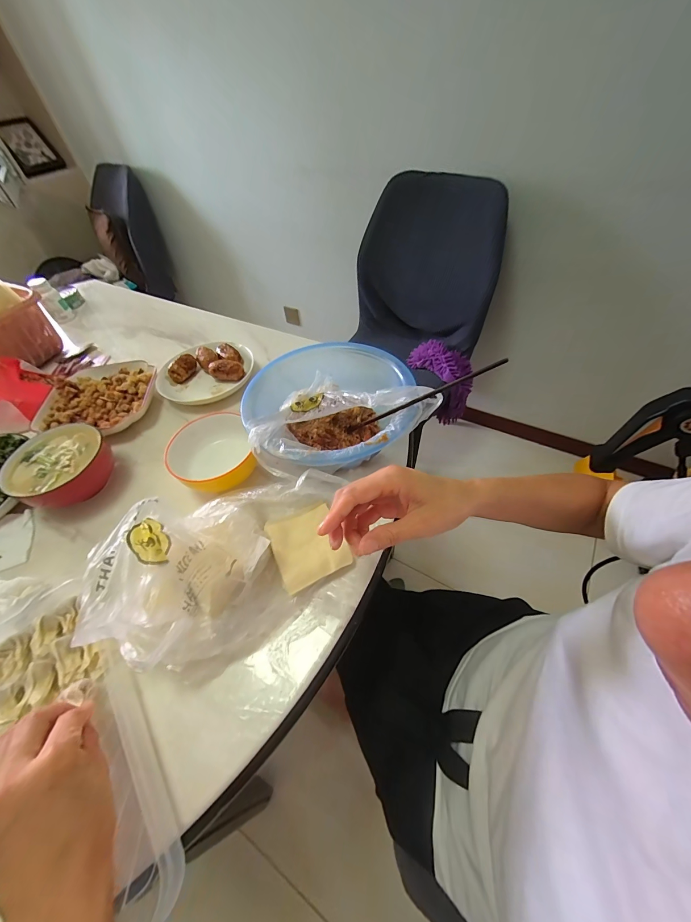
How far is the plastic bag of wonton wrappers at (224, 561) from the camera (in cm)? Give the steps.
Edge pixels: (75, 643), (340, 480)
True size ~ 33.1 cm
Size in the image = sqrt((340 - 75)**2 + (643 - 480)**2) = 311 px
Focal length ~ 320 px
Depth = focal length * true size / size in the image = 320 * 33.1 / 311 = 34.1 cm
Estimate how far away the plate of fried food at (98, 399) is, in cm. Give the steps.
Edge pixels: (43, 401), (151, 401)
True size ~ 19.7 cm
Size in the image = 151 - 43 = 108 px
Depth = focal length * true size / size in the image = 320 * 19.7 / 108 = 58.4 cm
